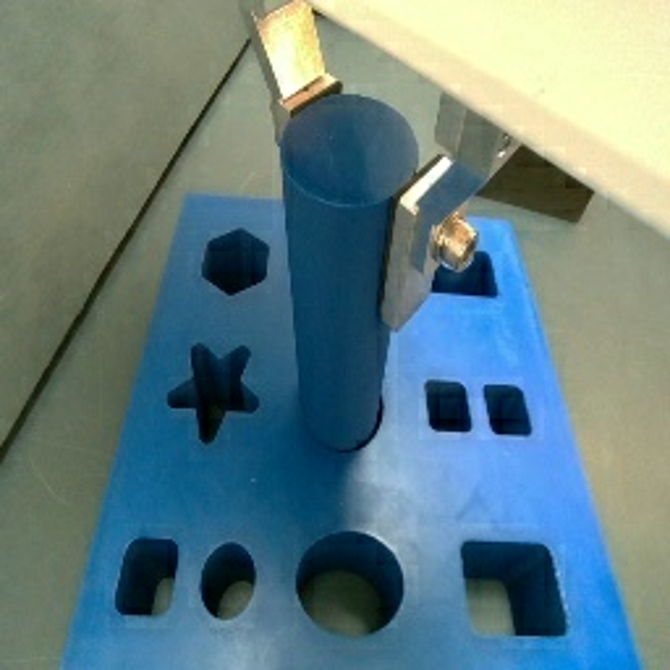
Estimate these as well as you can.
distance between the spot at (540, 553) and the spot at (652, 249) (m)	0.297
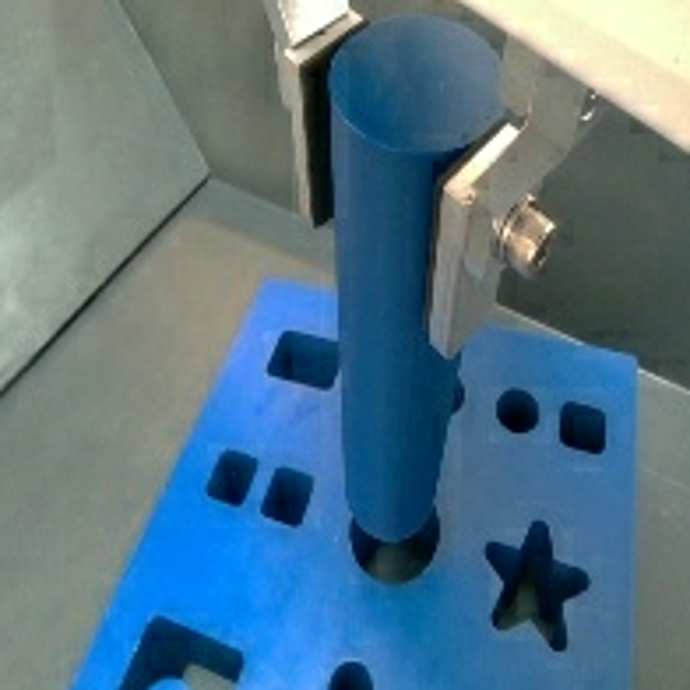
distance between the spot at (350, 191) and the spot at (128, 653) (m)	0.205
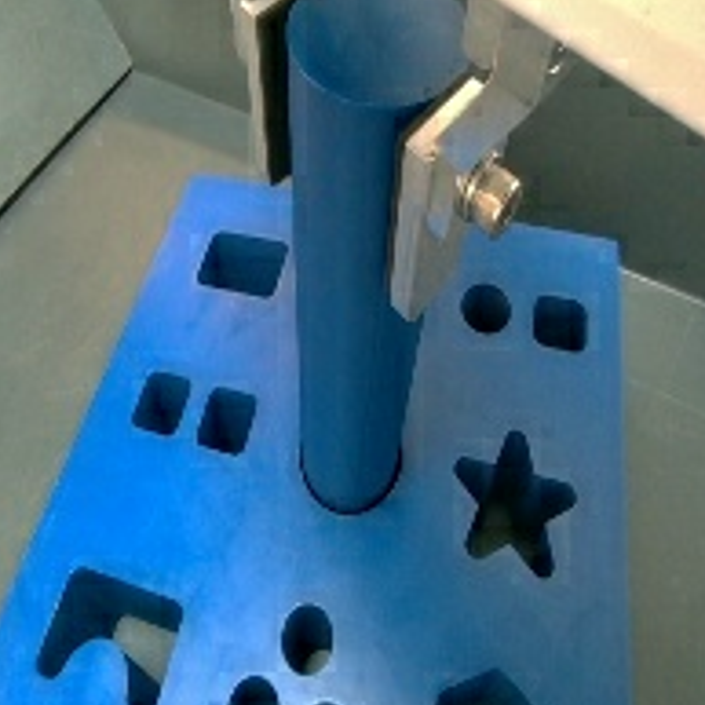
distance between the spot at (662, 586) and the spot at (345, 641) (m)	0.148
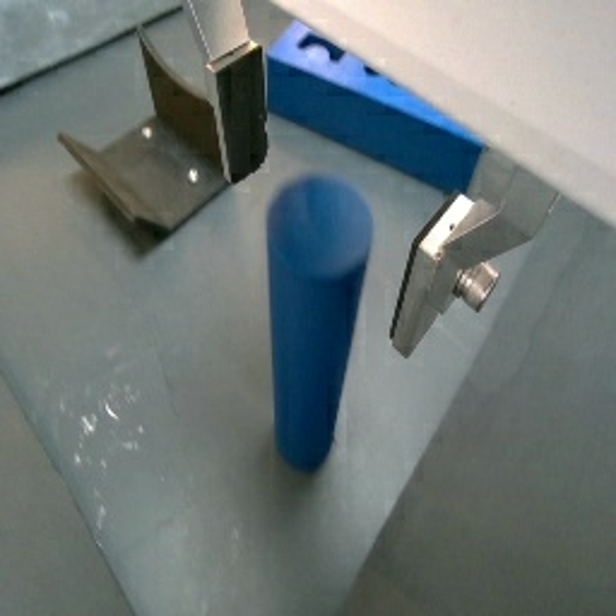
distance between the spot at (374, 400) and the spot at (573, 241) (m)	0.198
